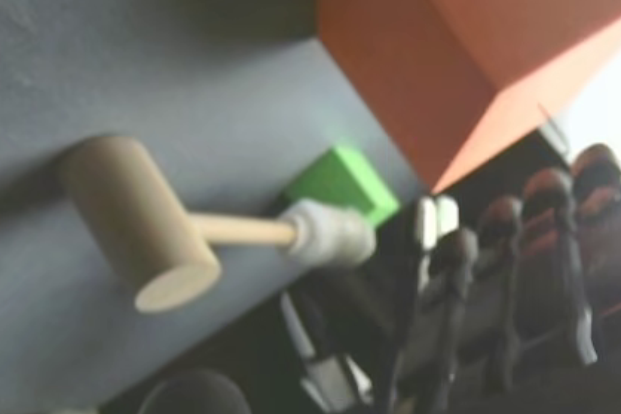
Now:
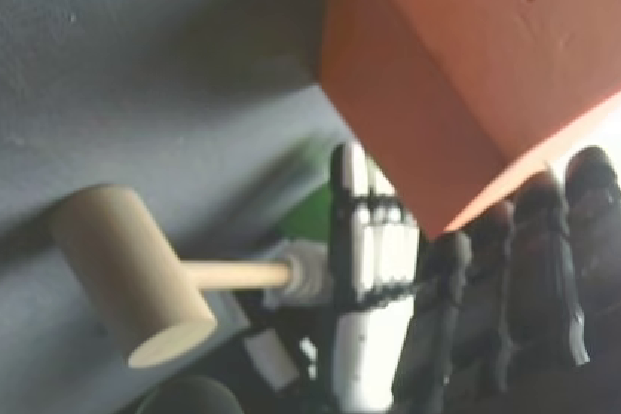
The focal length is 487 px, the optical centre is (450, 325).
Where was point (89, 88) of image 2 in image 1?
[91, 28]
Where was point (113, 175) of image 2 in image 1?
[119, 125]
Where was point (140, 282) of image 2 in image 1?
[144, 226]
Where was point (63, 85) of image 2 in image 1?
[65, 23]
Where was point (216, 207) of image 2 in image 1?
[222, 167]
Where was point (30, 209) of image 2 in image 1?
[40, 156]
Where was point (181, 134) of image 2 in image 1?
[183, 84]
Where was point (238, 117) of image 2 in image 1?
[238, 70]
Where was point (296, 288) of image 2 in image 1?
[302, 246]
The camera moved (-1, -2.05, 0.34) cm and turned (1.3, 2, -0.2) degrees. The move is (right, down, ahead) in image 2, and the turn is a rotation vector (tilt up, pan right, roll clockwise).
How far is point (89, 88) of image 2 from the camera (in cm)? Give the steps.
Same point in image 1: (91, 28)
Lens distortion: small
With the camera's turn undone = (91, 28) rotated by (-1.3, -2, 0.2) degrees = (70, 34)
Parallax in y = 34 - 88 = -54 px
Pixels from centre = 34 - 325 = -291 px
Depth = (focal length * move down - pixels from centre * move ahead) / parallax = (487 * (-2.05) - (-291) * 0.34) / (-54) = (-998.35 - (-98.94)) / (-54) = -899.41 / (-54) = 16.7 cm
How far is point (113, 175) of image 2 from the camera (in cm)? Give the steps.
Same point in image 1: (119, 125)
Lens distortion: small
With the camera's turn undone = (119, 125) rotated by (-1.3, -2, 0.2) degrees = (97, 132)
Parallax in y = 132 - 175 = -43 px
Pixels from centre = 132 - 325 = -193 px
Depth = (focal length * move down - pixels from centre * move ahead) / parallax = (487 * (-2.05) - (-193) * 0.34) / (-43) = (-998.35 - (-65.62)) / (-43) = -932.73 / (-43) = 21.7 cm
